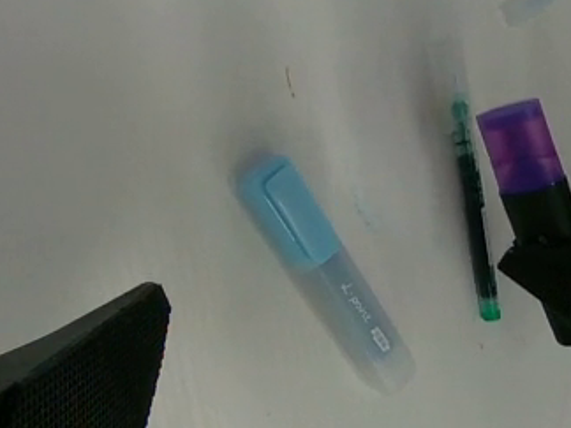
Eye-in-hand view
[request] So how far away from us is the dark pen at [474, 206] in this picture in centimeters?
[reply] Approximately 33.4 centimeters.
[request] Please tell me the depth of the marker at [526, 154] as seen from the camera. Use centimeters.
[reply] Approximately 25.3 centimeters.
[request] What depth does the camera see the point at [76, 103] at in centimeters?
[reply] Approximately 24.6 centimeters.
